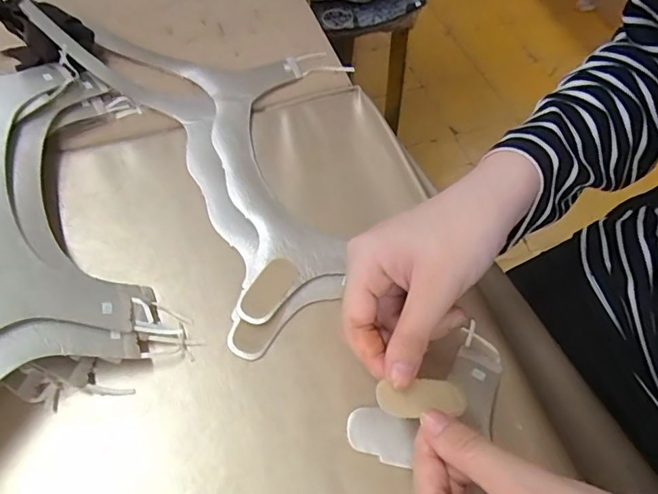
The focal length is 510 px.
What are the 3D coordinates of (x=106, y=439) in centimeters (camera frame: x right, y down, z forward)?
(-12.1, 10.4, 27.7)

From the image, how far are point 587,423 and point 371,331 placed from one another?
15.5 centimetres

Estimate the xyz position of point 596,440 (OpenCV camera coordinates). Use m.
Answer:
(0.160, 0.115, 0.309)

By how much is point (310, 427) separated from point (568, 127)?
0.764 ft

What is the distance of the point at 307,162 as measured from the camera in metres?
0.395

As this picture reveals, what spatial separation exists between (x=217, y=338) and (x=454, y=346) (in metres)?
0.146

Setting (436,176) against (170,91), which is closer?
(170,91)

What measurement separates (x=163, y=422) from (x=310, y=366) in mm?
88

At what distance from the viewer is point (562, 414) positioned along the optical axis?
1.042ft

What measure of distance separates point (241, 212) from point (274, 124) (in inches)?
3.61

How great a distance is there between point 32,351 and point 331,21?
0.665 metres

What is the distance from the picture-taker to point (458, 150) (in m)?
1.404

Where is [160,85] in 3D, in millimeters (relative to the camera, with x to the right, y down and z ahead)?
(-139, -134, 424)

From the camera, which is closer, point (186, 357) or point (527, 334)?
point (186, 357)

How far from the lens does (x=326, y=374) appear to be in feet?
0.997

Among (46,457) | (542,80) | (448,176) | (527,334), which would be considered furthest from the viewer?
(542,80)

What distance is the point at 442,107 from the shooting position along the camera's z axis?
1449 mm

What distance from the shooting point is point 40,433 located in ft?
0.904

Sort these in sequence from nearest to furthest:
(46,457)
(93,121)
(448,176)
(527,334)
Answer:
(46,457) < (527,334) < (93,121) < (448,176)

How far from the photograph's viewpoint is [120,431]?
0.280 m

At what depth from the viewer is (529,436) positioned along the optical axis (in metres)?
0.294

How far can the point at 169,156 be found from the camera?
38.9cm

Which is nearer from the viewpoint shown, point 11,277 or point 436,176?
point 11,277
